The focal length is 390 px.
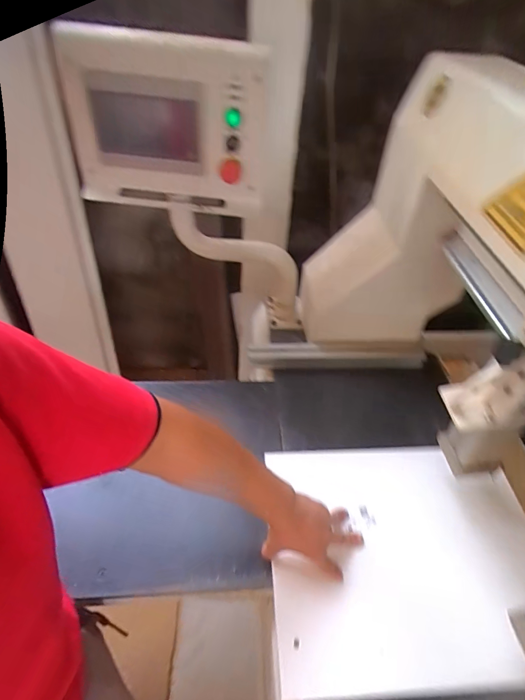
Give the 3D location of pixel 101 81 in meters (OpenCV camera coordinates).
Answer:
(-0.272, -0.455, 0.657)

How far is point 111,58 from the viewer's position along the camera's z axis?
632 millimetres

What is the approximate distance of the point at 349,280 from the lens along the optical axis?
3.080ft

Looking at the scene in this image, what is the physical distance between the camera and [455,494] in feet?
2.140

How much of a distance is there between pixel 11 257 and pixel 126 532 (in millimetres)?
1130

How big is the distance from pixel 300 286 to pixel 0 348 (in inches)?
33.15

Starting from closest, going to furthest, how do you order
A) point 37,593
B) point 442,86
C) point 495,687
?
1. point 37,593
2. point 495,687
3. point 442,86

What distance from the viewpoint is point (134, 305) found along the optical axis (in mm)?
1612

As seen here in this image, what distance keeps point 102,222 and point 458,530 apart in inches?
53.55

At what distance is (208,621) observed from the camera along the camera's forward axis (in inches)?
47.33

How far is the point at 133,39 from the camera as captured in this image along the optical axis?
61.8cm

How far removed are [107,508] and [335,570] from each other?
0.380 meters

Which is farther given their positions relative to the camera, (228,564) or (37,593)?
(228,564)

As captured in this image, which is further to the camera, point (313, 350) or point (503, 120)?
point (313, 350)

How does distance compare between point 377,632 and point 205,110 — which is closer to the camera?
point 377,632

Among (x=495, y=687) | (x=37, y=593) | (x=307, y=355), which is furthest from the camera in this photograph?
(x=307, y=355)

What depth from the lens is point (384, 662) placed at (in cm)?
52.2

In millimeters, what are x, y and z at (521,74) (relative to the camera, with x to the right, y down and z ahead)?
(406, -431, 608)

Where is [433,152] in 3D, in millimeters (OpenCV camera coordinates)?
(294, -341, 668)

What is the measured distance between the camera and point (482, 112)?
0.555 metres

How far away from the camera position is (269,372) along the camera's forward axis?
0.875m

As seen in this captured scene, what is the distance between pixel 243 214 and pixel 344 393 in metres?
0.448

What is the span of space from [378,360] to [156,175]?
23.90 inches
